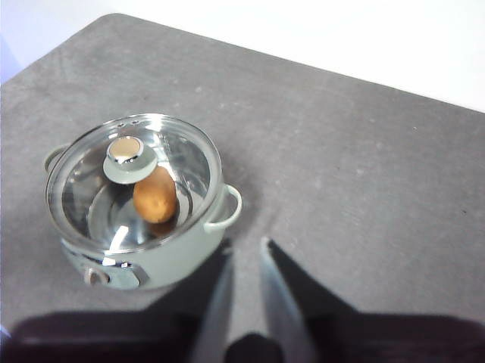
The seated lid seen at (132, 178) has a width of 23.6 centimetres.
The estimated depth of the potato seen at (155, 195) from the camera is 49.7 centimetres.
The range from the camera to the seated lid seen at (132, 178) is 43.9 centimetres.
